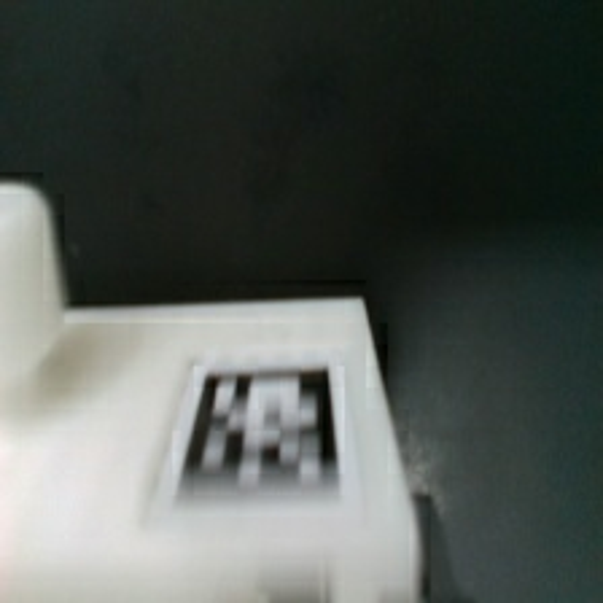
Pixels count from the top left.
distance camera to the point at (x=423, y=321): 9 centimeters.
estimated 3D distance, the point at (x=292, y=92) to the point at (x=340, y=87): 1 centimeter.
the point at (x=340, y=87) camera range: 8 centimeters.
